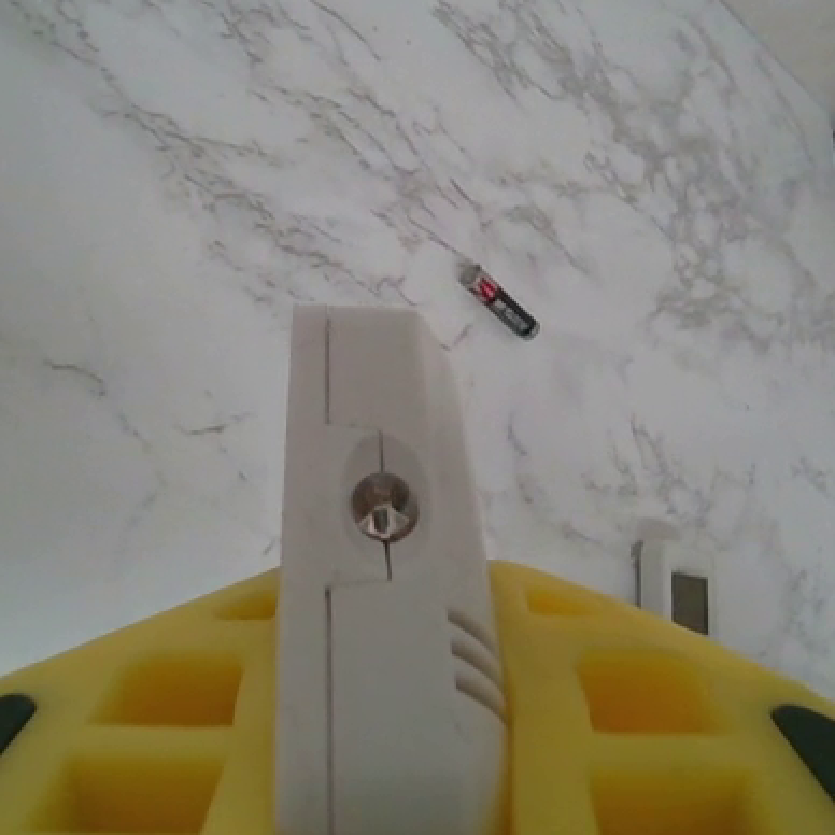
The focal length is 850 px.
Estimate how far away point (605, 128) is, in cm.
45.1
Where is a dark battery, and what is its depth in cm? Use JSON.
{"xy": [474, 278], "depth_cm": 33.5}
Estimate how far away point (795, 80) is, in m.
0.722
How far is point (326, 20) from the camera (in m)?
0.307
